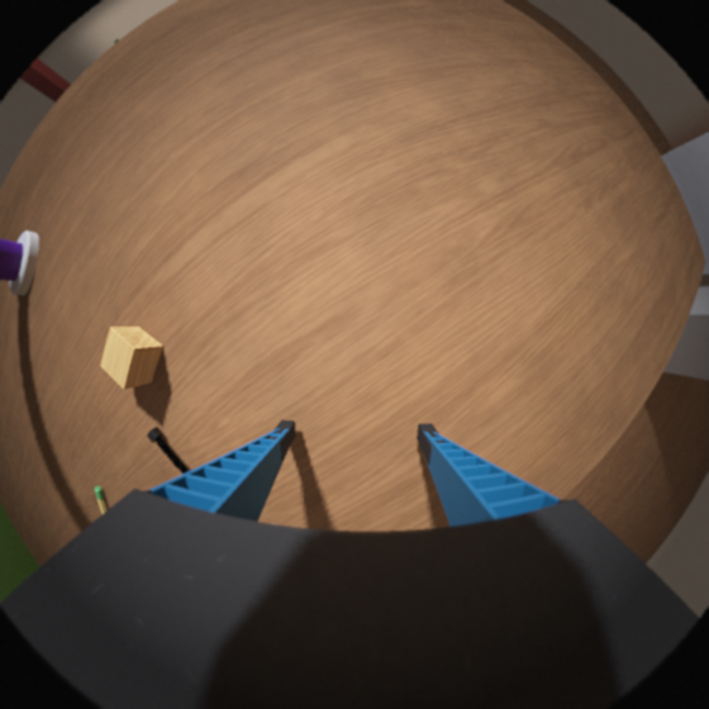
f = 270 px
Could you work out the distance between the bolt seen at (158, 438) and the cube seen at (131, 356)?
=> 7.1 cm
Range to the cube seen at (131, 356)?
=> 13.3 cm
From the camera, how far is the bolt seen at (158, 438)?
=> 16.3 cm
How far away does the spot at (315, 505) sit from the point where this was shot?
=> 17.4 cm
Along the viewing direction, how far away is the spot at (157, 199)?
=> 15.5 cm
